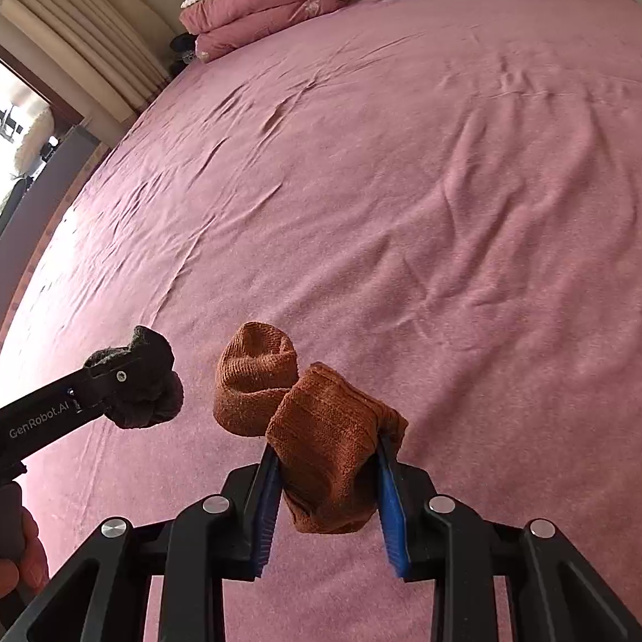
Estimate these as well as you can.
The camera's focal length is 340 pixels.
Measured along its longest side, the orange-brown knitted sock at (258,366) is about 4.3 cm.
Seen from the camera, the pink bedspread at (502,207) lies at a depth of 24.5 cm.
